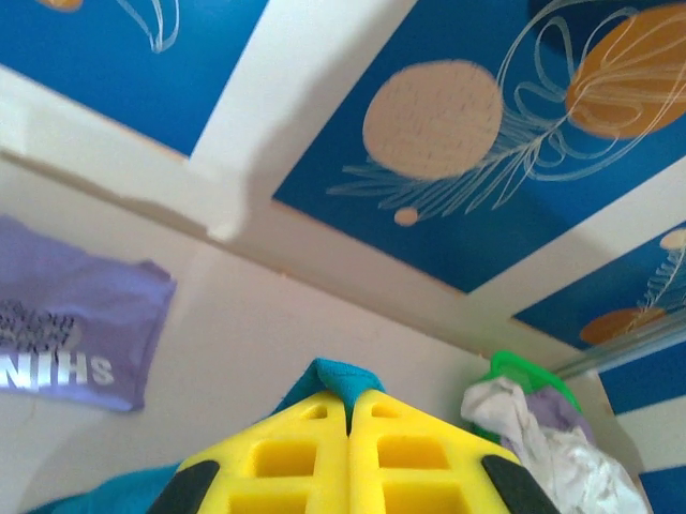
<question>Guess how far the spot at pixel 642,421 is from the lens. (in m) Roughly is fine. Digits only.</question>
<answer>0.83</answer>
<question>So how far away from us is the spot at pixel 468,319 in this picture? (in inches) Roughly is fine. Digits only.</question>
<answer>34</answer>
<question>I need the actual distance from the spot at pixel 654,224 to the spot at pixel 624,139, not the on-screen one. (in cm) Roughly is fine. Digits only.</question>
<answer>19</answer>
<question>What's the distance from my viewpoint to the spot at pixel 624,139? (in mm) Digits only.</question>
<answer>536</answer>
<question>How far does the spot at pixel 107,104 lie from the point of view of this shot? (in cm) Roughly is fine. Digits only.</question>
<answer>51</answer>
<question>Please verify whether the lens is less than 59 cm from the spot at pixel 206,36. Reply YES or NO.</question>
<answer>YES</answer>
